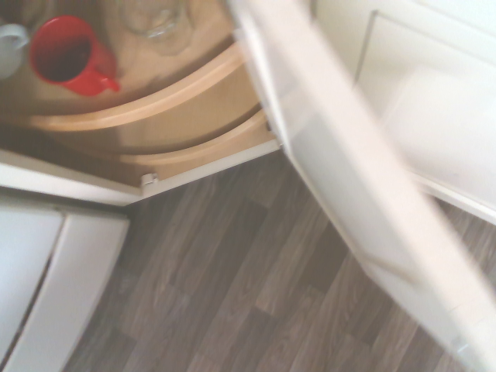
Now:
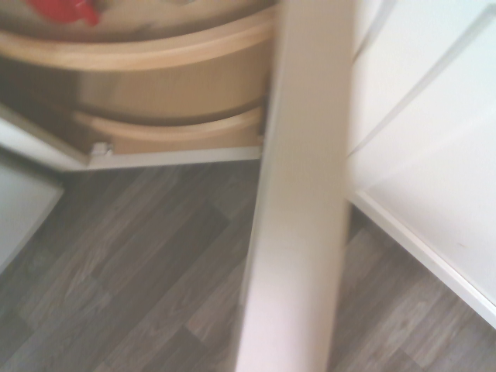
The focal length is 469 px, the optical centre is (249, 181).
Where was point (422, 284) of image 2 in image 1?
[450, 218]
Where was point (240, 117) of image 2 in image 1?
[250, 120]
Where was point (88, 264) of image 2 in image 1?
[164, 275]
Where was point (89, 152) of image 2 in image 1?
[140, 184]
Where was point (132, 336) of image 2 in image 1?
[216, 324]
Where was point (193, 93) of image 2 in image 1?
[207, 113]
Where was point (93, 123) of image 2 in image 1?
[137, 161]
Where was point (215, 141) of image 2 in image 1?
[236, 147]
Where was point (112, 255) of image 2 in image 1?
[181, 263]
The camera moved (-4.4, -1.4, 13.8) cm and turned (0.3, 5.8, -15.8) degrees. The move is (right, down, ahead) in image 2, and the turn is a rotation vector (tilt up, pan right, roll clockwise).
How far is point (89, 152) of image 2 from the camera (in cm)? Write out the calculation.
Same point in image 1: (140, 184)
Lens distortion: small
With the camera's turn undone = (140, 184) rotated by (-0.3, -5.8, 15.8) degrees = (92, 149)
Shift in x = 92 - 89 = 3 px, too small to triangulate
Depth ≈ 81.8 cm
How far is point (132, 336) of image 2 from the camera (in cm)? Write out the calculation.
Same point in image 1: (216, 324)
Lens distortion: small
With the camera's turn undone = (216, 324) rotated by (-0.3, -5.8, 15.8) degrees = (129, 308)
Shift in y = 308 - 336 = -28 px
Pixels from centre = 308 - 181 = 127 px
Depth = (focal length * move down - pixels from centre * move ahead) / shift = (469 * (-1.4) - 127 * 13.8) / (-28) = (-656.6 - 1752.6) / (-28) = -2409.2 / (-28) = 86.0 cm
